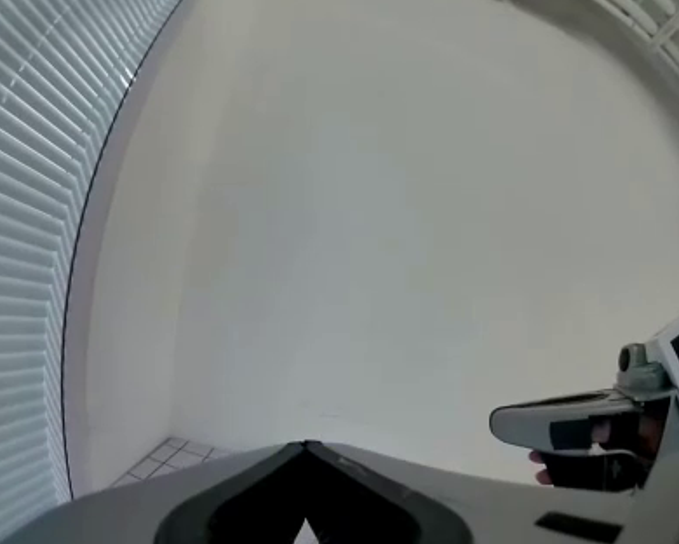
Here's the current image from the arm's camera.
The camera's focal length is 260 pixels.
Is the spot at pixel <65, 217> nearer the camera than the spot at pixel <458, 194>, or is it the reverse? The spot at pixel <65, 217>
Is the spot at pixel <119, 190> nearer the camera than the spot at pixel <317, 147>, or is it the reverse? The spot at pixel <119, 190>
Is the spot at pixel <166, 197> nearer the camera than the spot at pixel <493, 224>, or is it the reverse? The spot at pixel <166, 197>
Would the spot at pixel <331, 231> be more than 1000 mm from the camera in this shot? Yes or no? No
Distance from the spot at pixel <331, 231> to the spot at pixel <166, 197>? 346 mm
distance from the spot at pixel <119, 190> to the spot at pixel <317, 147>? 442 mm
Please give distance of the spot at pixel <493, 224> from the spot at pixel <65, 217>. 830 mm
